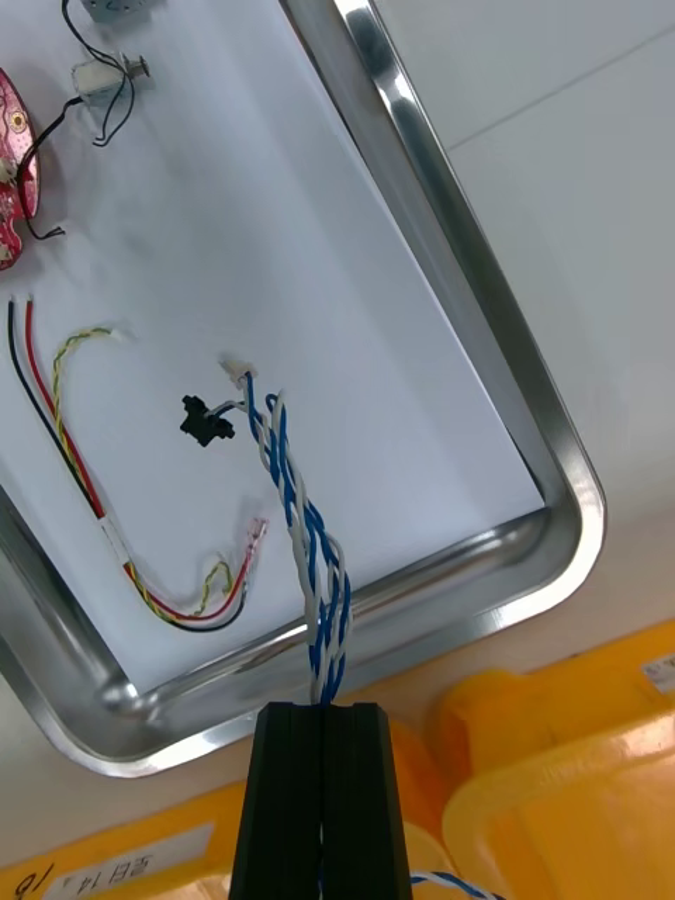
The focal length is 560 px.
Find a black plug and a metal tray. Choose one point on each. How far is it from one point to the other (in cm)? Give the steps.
Black plug: pixel (200, 419), depth: about 24.0 cm
Metal tray: pixel (52, 657), depth: about 25.0 cm
Difference across the image: about 12.8 cm
Depth difference = 25.0 - 24.0 = 1.0 cm
Straight-line distance = sqrt(difference across the image^2 + depth difference^2) = sqrt(12.8^2 + 1.0^2) = 12.8 cm
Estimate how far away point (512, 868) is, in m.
0.218
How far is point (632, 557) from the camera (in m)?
0.240
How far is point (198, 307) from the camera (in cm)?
23.1
